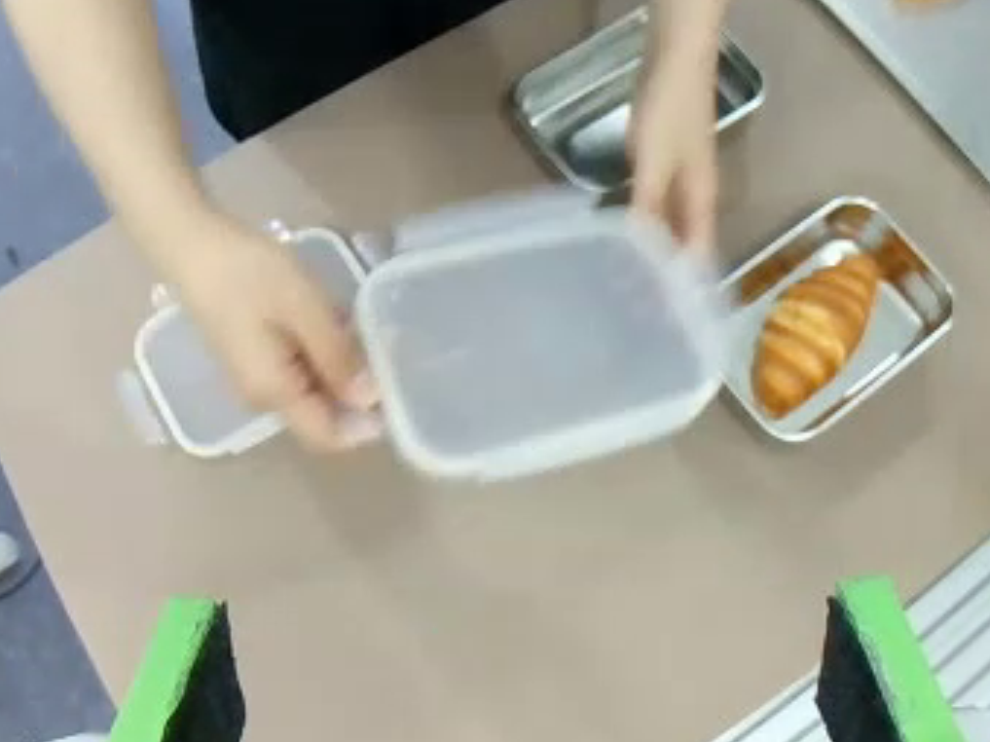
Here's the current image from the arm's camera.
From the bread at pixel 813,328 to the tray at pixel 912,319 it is 10 cm.
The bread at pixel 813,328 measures 7 cm across.
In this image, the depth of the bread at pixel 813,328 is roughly 74 cm.
